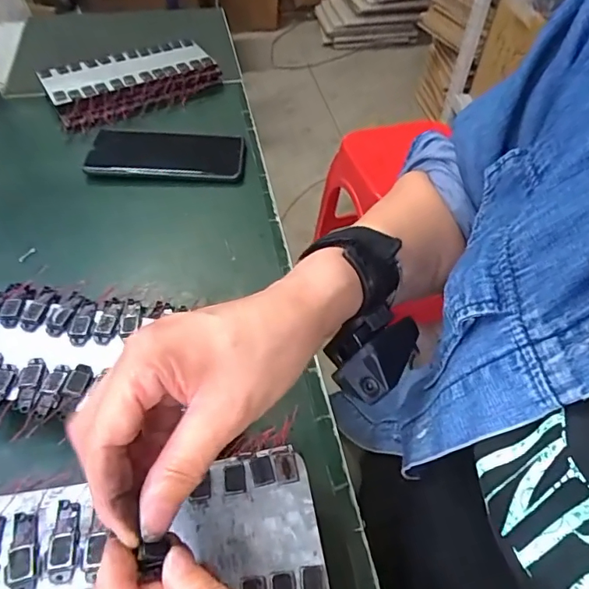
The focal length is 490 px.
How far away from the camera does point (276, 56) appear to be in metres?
2.216

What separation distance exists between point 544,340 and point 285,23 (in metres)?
2.462

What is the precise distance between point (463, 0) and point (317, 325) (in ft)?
6.113

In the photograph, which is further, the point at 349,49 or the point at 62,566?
the point at 349,49

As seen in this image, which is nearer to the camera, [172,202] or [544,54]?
[544,54]

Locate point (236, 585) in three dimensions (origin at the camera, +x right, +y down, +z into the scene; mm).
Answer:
(-30, 150, 253)

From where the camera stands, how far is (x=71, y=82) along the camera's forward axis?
565 mm

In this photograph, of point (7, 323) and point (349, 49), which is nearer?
point (7, 323)

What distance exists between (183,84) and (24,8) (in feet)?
5.417

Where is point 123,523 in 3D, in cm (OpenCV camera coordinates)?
(-6.9, 9.2, 19.8)

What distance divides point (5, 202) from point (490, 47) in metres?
1.441

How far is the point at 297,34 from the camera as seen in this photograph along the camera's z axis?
2.268 meters

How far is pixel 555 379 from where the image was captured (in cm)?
19.4

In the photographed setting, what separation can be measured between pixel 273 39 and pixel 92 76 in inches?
75.90

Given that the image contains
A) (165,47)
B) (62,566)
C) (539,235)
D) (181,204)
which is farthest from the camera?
(165,47)

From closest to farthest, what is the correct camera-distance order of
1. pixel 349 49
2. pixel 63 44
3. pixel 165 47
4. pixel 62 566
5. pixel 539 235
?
1. pixel 539 235
2. pixel 62 566
3. pixel 165 47
4. pixel 63 44
5. pixel 349 49

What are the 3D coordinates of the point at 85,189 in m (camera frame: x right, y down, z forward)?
(-0.215, -0.108, 0.505)

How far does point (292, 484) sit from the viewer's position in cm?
28.6

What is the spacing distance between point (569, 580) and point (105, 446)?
0.187 m

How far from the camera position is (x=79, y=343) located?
14.05 inches

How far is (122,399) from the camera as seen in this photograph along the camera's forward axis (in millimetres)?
201

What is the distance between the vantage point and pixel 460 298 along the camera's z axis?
0.224 m

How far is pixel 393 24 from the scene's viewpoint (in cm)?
217.8
